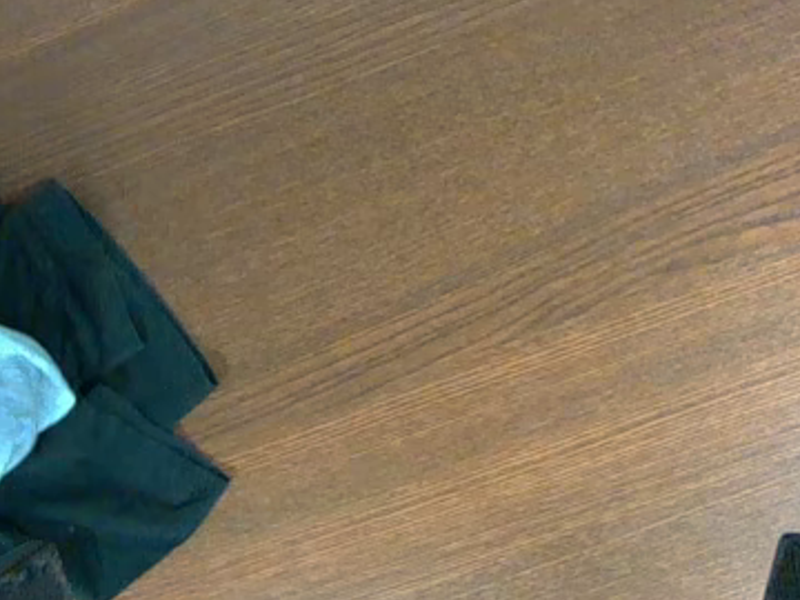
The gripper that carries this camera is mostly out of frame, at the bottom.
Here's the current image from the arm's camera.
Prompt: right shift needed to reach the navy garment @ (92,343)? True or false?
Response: False

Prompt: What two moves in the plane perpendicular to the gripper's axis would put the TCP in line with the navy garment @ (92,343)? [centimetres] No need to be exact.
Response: 18 cm to the left; 11 cm down

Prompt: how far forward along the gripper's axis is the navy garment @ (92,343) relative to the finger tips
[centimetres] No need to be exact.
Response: 28 cm

